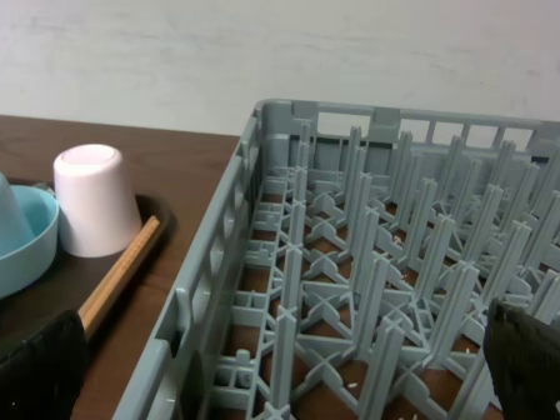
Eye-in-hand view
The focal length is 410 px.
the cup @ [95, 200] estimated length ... 100 mm
